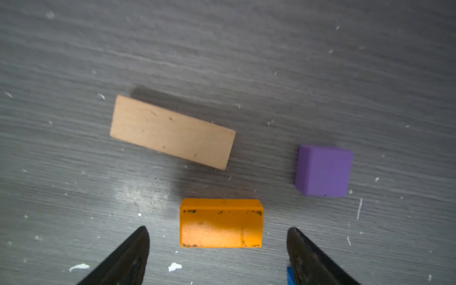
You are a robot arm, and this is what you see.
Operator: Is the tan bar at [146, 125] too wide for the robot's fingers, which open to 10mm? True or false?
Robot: true
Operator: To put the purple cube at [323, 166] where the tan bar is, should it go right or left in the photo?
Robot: left
